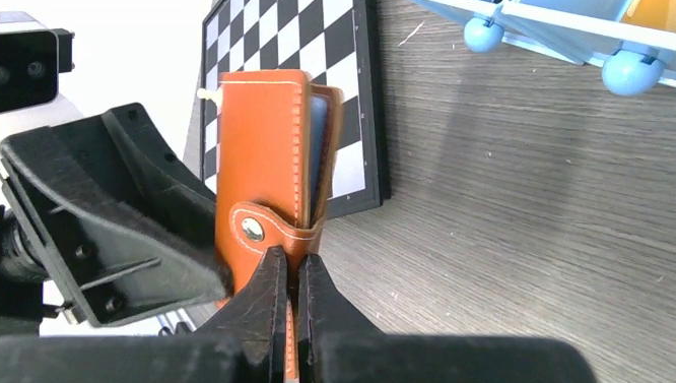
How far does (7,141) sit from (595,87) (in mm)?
278

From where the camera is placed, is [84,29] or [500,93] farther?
[84,29]

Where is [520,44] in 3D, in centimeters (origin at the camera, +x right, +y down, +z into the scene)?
(10.0, -8.2, 25.4)

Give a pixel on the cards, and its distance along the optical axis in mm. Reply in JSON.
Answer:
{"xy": [319, 152], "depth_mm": 134}

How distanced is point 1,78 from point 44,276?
0.122m

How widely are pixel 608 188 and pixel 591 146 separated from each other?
0.072 ft

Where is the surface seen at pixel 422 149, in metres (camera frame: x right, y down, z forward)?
(0.056, -0.028, 0.303)

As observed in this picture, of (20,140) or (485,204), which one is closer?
(20,140)

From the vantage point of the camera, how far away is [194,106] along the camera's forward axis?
2.157 ft

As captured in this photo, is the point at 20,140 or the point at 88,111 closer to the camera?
the point at 20,140

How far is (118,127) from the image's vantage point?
0.733 feet

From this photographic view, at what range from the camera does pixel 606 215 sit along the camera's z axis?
21.3 cm

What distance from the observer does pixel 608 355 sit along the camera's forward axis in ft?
0.674

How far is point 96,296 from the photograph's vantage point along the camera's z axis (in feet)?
0.666

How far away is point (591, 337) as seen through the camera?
212mm

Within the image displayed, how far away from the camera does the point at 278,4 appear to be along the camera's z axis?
43.7cm

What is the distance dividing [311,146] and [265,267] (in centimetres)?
3.8

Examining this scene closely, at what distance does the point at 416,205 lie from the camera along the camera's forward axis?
0.302 meters
